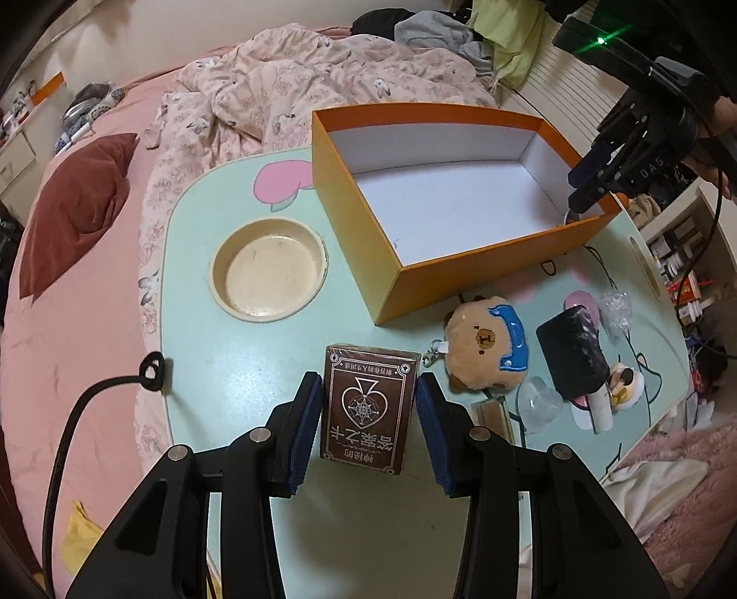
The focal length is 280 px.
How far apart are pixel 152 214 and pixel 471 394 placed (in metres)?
0.503

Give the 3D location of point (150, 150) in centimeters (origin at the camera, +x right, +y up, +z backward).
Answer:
(-59.3, 43.3, -51.5)

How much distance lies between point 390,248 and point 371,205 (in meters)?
0.105

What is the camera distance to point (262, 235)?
0.190 m

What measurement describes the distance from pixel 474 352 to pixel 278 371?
10.7cm

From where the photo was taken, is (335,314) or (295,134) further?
(295,134)

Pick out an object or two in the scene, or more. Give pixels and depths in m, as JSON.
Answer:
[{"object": "plush toy", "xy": [486, 343], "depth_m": 0.139}, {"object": "brown card box", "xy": [366, 408], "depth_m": 0.112}, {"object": "mint table", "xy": [258, 369], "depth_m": 0.149}]

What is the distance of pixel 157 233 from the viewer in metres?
0.333

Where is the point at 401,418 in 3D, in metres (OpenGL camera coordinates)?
(0.015, -0.045, -0.109)

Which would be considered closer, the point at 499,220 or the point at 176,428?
the point at 176,428

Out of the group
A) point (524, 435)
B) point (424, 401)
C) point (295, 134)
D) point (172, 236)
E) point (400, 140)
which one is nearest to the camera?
point (424, 401)

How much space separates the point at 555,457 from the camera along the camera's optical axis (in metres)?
0.060

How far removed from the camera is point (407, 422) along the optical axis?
108 millimetres

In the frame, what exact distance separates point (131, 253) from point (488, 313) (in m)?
0.612

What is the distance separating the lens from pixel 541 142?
0.218m

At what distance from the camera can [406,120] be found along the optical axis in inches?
7.05

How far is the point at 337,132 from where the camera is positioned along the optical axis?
17.2cm

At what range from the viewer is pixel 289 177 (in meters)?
0.206
